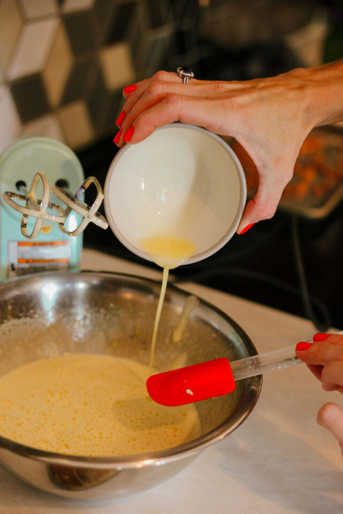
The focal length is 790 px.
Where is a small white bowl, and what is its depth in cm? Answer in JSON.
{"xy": [176, 190], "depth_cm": 72.8}
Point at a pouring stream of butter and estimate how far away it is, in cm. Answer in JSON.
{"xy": [167, 261], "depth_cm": 73.7}
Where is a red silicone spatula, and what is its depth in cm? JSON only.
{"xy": [214, 377], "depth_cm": 70.4}
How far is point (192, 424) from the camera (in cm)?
77.5
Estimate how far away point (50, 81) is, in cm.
108.5
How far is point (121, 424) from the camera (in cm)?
75.6
